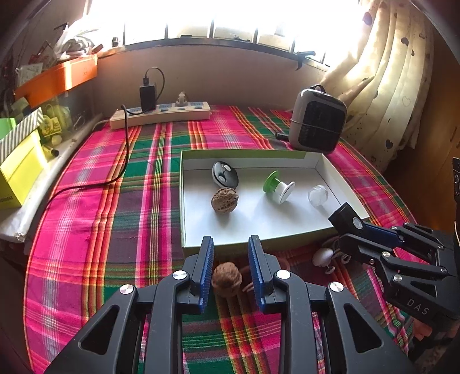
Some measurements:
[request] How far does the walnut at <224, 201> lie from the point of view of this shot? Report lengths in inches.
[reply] 7.5 in
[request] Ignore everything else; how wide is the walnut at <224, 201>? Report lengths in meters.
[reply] 0.028 m
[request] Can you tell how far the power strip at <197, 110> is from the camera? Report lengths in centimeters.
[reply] 37.9 cm
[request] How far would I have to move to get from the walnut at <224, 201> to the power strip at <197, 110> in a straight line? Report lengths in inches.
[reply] 11.3 in
